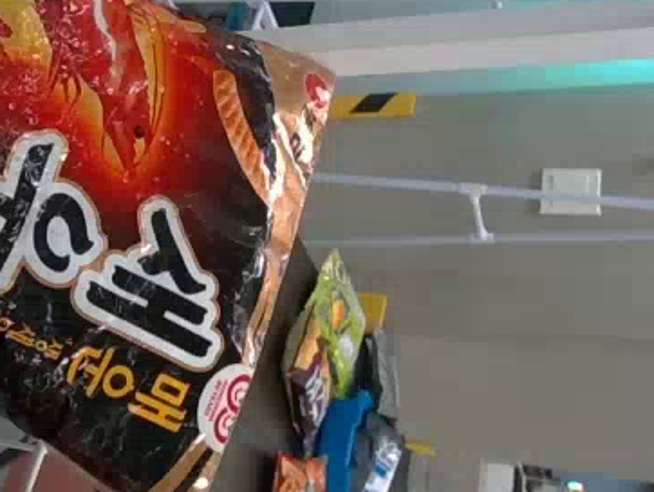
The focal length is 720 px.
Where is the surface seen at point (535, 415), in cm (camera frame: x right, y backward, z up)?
(47.8, -174.5, -39.2)

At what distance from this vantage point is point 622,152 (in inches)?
63.25

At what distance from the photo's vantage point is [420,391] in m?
1.789

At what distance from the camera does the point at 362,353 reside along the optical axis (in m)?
1.455

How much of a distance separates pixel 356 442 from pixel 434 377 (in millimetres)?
395

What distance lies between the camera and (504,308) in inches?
58.77

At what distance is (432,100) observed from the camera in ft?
6.216

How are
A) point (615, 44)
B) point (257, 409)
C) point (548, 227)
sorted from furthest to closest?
point (548, 227), point (257, 409), point (615, 44)

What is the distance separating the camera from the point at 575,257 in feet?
4.874

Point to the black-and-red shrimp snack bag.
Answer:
[84,149]

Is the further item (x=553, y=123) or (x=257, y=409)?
(x=553, y=123)

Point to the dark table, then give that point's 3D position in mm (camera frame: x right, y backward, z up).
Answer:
(268, 409), at (-93, -1109, -253)

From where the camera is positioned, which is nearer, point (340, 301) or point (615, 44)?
point (615, 44)

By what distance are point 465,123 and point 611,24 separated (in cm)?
161.3

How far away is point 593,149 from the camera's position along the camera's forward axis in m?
1.639

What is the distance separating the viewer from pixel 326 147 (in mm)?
1921

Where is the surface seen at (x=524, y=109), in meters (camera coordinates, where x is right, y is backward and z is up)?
(0.470, -1.772, 0.331)

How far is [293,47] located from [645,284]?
4.258ft

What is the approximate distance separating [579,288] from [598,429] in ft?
1.493
